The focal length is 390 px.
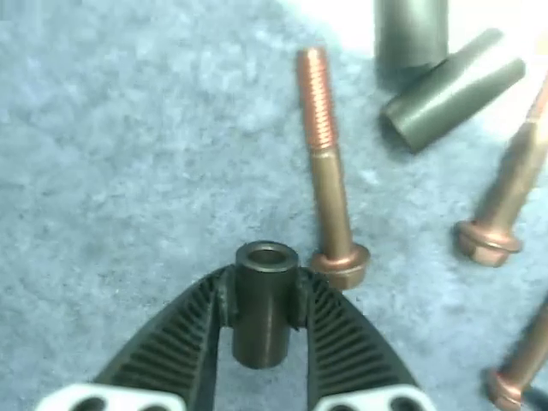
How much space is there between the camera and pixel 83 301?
0.148 meters

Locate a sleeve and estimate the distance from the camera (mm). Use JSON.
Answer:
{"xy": [265, 313], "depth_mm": 114}

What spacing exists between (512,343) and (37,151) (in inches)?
7.30

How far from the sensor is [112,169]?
125 mm

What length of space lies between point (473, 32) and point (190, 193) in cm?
9.6

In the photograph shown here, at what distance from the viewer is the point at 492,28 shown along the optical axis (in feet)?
0.316

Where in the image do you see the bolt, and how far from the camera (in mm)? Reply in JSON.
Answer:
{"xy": [328, 171], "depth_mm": 114}

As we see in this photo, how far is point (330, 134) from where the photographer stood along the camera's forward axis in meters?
0.111

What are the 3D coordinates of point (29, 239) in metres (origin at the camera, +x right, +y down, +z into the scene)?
(-0.090, 0.012, 0.137)

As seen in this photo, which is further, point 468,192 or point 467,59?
point 468,192

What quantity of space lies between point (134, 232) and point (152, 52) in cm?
6.0

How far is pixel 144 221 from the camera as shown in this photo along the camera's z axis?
0.133 meters

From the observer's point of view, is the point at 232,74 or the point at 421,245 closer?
the point at 232,74

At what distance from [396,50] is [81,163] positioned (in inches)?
3.94

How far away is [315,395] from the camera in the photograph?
0.077m

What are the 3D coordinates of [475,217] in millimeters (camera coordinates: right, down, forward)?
(64, 4, 130)

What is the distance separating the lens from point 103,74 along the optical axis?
0.112 metres

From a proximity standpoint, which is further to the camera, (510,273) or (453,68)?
(510,273)

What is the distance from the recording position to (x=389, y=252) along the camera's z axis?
13.6cm
